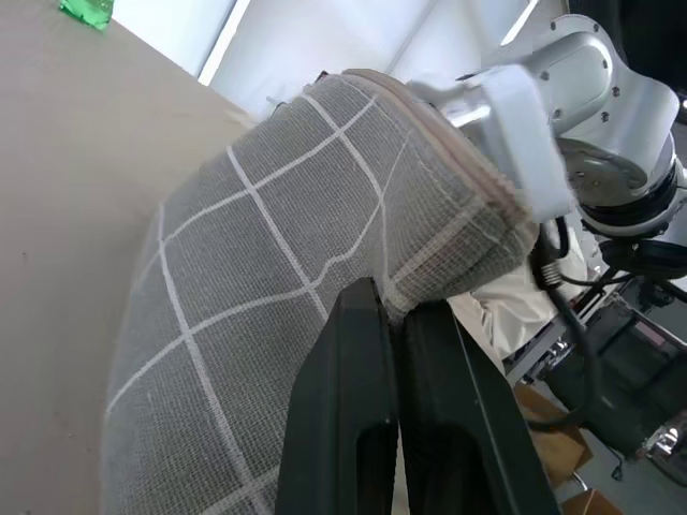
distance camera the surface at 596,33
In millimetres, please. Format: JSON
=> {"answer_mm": 183}
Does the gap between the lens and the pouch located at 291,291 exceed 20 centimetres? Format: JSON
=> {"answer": false}
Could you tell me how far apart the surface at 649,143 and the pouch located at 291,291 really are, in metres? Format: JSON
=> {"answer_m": 0.193}
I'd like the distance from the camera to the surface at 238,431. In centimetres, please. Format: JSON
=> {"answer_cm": 9.9}
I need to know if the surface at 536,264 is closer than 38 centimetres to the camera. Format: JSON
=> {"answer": true}
